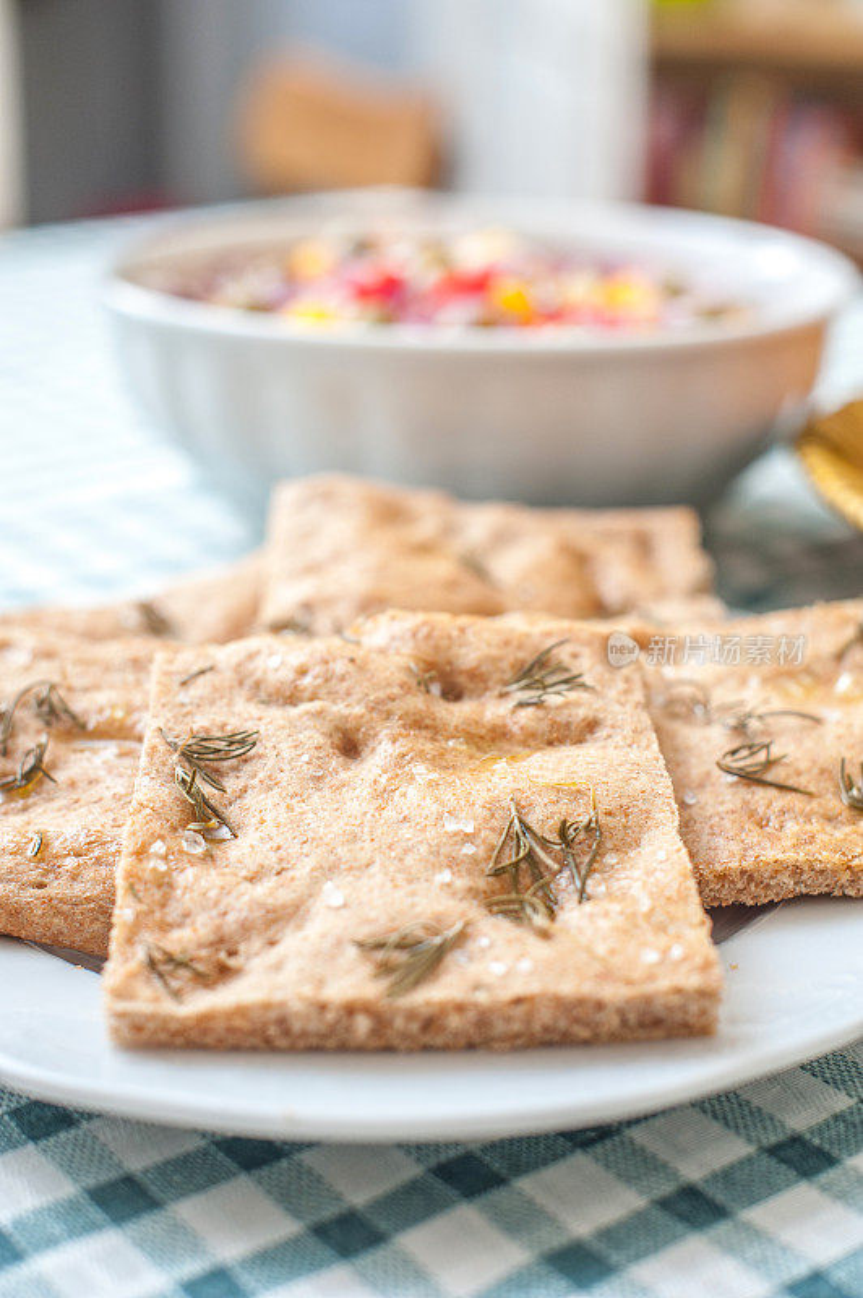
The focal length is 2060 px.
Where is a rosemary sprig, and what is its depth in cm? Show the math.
Location: (542, 867)
Edges: (498, 914), (596, 802)
Apparent size = sqrt((596 - 498)^2 + (914 - 802)^2) = 149 px
True size: about 2.5 cm
Distance from the camera = focal length * true size / apparent size = 2060 * 2.5 / 149 = 34.6 cm
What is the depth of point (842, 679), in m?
0.402
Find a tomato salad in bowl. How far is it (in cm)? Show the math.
Location: (446, 281)
Edges: (164, 281), (743, 305)
Apparent size = sqrt((743 - 164)^2 + (305 - 281)^2) = 579 px
True size: about 16.8 cm
Distance from the camera = focal length * true size / apparent size = 2060 * 16.8 / 579 = 59.8 cm
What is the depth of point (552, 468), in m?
0.528
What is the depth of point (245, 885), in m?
0.339
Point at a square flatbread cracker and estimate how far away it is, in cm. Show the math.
Location: (407, 854)
Edges: (125, 854), (685, 854)
Apparent size = 685 - 125 = 560 px
True size: about 9.3 cm
Distance from the camera = focal length * true size / apparent size = 2060 * 9.3 / 560 = 34.2 cm
